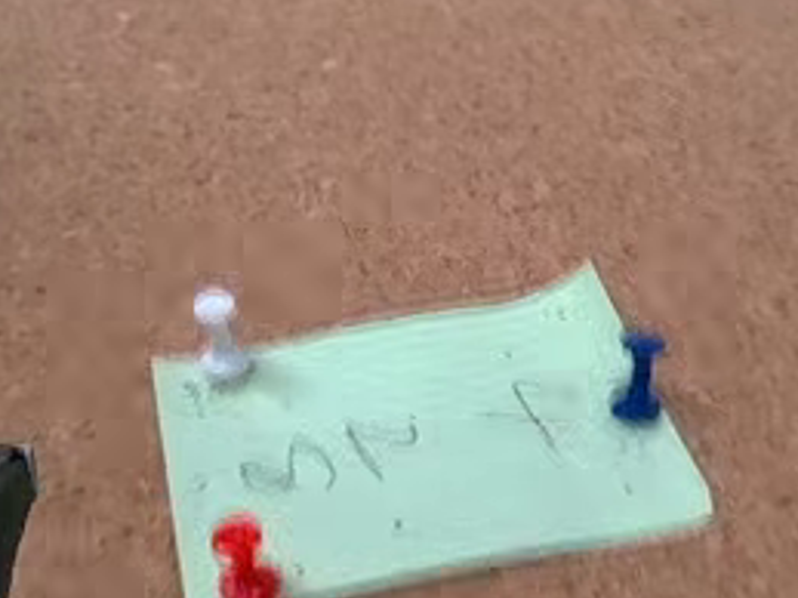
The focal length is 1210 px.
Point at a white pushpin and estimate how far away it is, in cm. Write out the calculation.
Position in the image: (223, 362)
Opposite edges: (216, 287), (229, 384)
Size in the image = sqrt((229 - 216)^2 + (384 - 287)^2) = 98 px
Real size ≈ 1.6 cm
Distance = focal length * real size / size in the image = 1210 * 1.6 / 98 = 19.8 cm
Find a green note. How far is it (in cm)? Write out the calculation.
Position in the image: (408, 448)
Opposite edges: (172, 493), (607, 405)
Size in the image = sqrt((607 - 172)^2 + (493 - 405)^2) = 444 px
Real size ≈ 6.6 cm
Distance = focal length * real size / size in the image = 1210 * 6.6 / 444 = 18.0 cm
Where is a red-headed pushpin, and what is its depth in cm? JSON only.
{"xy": [251, 584], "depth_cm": 16.0}
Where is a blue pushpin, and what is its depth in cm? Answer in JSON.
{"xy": [639, 408], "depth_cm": 18.0}
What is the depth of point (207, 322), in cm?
18.3
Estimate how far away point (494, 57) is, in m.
0.256
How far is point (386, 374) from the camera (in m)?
0.190
